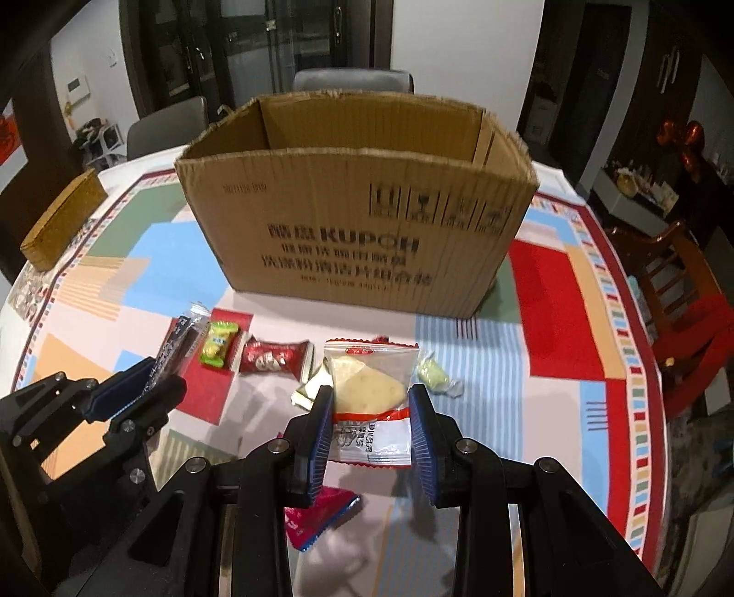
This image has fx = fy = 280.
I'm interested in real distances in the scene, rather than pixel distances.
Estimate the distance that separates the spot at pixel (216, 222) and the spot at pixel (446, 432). I'd say 196 mm.
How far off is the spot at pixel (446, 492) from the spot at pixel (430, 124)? approx 278 mm
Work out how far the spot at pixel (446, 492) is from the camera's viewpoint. 64 mm, roughly.
